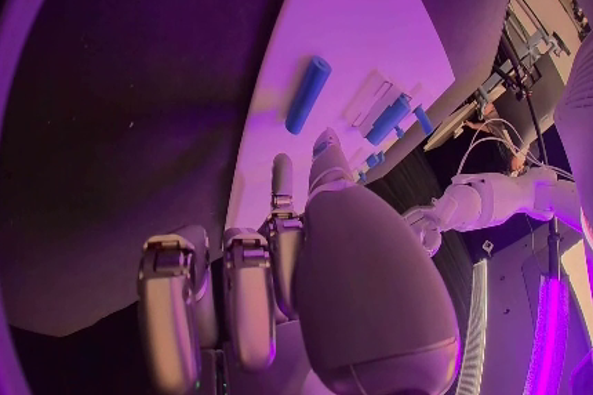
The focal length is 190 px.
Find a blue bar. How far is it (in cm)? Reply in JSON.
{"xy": [319, 71], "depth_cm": 10.2}
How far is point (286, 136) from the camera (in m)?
0.163
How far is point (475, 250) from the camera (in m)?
2.355
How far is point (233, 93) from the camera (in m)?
0.103
